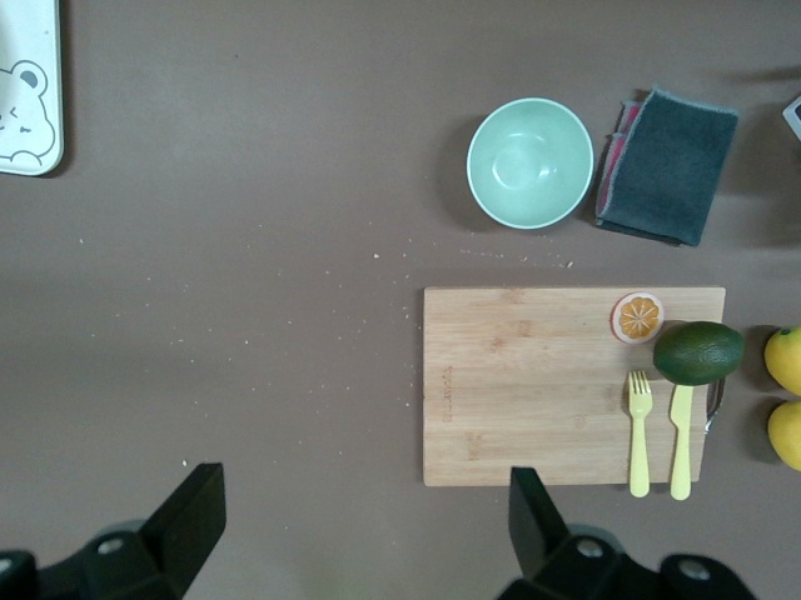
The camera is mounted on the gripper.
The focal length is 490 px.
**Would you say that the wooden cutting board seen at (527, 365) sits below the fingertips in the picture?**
No.

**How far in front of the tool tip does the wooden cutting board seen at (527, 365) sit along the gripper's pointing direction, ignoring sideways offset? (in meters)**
0.370 m along the approach axis.

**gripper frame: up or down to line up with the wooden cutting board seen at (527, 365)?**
Move down.

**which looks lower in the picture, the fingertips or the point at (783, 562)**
The point at (783, 562) is lower in the picture.

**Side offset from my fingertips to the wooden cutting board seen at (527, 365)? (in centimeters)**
15.2 cm to the right.

